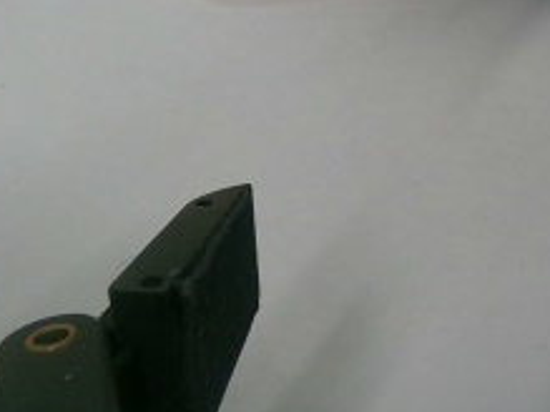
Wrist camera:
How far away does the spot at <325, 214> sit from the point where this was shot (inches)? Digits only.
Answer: 7.4
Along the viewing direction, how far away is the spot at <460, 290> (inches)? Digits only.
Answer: 6.9
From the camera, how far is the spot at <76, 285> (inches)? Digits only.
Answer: 6.6
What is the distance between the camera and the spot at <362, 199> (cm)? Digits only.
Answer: 19.3
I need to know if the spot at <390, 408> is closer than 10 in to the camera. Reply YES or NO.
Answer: YES
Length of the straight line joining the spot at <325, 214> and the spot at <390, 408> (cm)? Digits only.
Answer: 6.8
